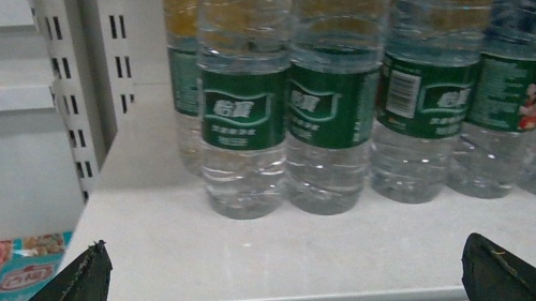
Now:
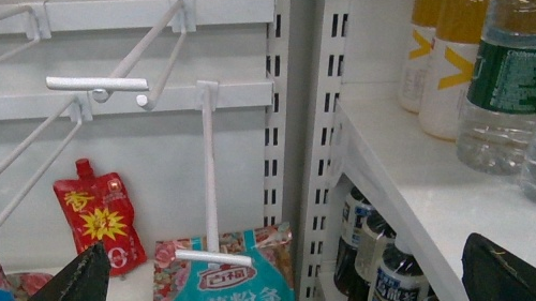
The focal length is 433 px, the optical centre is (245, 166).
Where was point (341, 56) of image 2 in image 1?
[126, 57]
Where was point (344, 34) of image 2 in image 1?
[125, 36]
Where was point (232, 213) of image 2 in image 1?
[50, 214]
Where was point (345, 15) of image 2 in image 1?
[121, 17]
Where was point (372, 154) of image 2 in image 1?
[107, 157]
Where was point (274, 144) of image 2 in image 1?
[83, 145]
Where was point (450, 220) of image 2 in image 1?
[109, 223]
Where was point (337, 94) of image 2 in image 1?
[131, 96]
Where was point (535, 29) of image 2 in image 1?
[184, 29]
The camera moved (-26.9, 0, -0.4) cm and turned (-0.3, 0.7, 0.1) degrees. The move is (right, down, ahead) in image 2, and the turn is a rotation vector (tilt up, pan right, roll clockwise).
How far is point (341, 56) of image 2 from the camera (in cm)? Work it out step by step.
Match in image 1: (126, 57)
Lens distortion: small
Corrected for the turn = (126, 57) rotated by (0.3, -0.7, -0.1) degrees = (120, 54)
Shift in x = 120 - 341 = -221 px
Pixels from centre = 120 - 245 = -125 px
Depth = (focal length × move right - pixels from centre × move ahead) / shift = (433 × (-26.9) - (-125) × (-0.4)) / (-221) = (-11647.7 - 50) / (-221) = -11697.7 / (-221) = 52.9 cm
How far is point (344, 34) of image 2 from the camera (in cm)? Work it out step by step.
Match in image 1: (125, 36)
Lens distortion: small
Corrected for the turn = (125, 36) rotated by (0.3, -0.7, -0.1) degrees = (119, 33)
Shift in x = 119 - 344 = -225 px
Pixels from centre = 119 - 245 = -126 px
Depth = (focal length × move right - pixels from centre × move ahead) / shift = (433 × (-26.9) - (-126) × (-0.4)) / (-225) = (-11647.7 - 50.4) / (-225) = -11698.1 / (-225) = 52.0 cm
